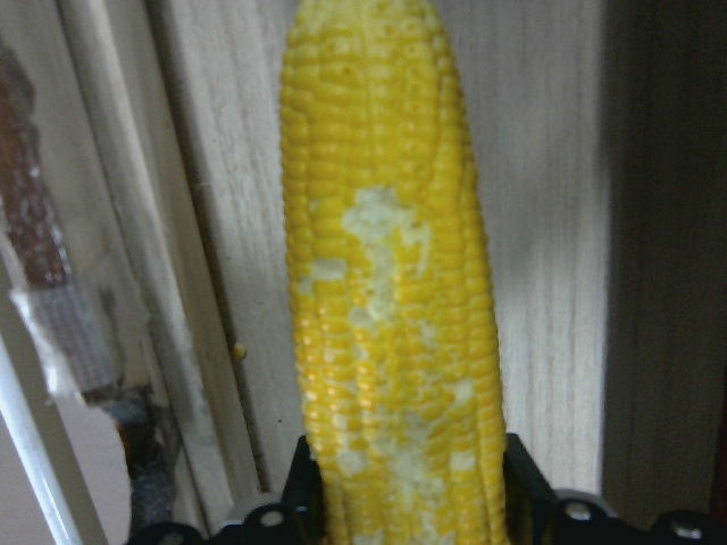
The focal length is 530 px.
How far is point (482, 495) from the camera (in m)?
0.125
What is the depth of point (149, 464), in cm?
12.8
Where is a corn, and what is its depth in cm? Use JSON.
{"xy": [390, 271], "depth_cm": 11.6}
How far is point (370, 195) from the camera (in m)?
0.113
